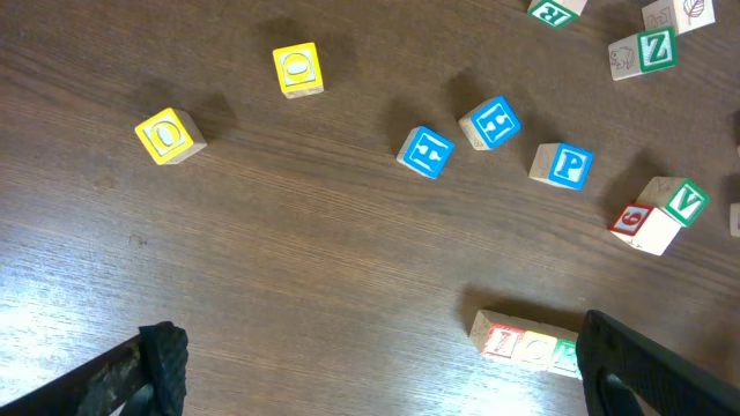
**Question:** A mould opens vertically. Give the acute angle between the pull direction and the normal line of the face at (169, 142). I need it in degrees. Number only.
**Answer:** 1

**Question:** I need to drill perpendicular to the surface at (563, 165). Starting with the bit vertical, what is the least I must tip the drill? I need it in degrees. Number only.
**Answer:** 1

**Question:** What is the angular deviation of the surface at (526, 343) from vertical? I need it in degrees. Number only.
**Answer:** 88

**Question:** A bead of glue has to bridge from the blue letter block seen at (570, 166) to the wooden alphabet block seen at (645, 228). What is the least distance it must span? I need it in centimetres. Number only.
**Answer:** 6.0

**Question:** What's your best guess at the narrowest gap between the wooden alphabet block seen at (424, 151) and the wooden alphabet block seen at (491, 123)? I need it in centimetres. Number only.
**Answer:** 1.8

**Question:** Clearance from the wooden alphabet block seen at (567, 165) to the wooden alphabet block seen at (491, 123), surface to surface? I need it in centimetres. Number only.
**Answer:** 3.2

